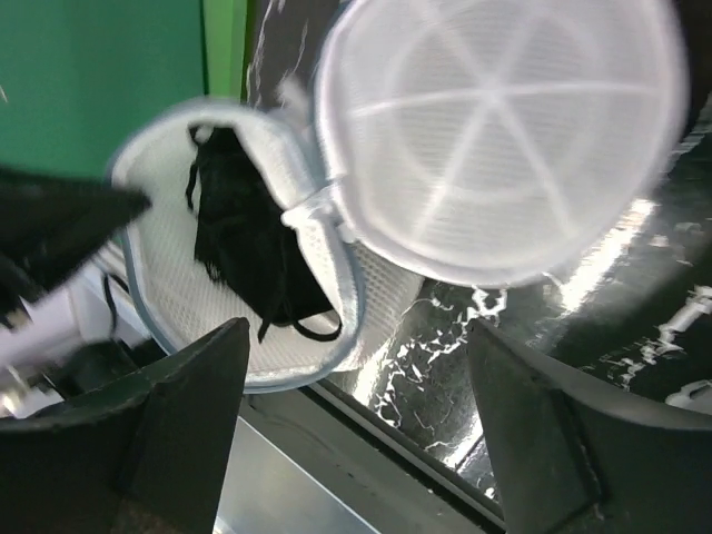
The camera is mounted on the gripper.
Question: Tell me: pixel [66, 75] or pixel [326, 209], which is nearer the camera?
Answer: pixel [326, 209]

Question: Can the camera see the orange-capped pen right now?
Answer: no

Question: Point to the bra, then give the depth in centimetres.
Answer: [239, 223], 27.8 cm

